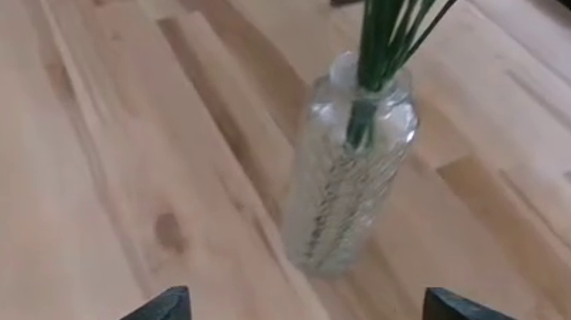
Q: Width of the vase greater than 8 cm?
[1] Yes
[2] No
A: 2
